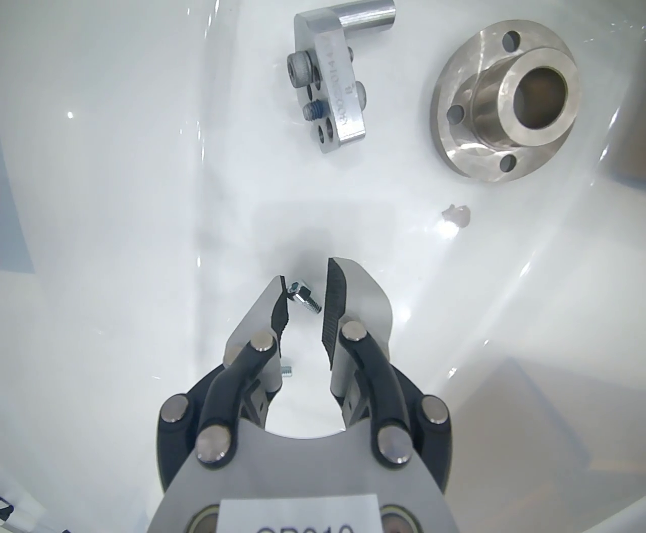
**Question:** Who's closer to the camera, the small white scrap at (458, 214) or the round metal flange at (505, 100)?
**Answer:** The round metal flange

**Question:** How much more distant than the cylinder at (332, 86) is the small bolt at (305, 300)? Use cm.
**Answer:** Roughly 6.8 cm

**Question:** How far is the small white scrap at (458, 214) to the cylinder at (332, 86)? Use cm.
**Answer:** Roughly 8.8 cm

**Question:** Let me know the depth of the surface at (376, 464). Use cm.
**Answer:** Roughly 5.4 cm

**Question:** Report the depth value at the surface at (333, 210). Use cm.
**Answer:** Roughly 12.7 cm

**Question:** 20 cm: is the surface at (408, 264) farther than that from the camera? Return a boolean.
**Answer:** False

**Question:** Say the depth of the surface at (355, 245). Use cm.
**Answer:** Roughly 13.5 cm

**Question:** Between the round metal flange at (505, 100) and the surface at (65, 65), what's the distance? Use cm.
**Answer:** Roughly 19.4 cm

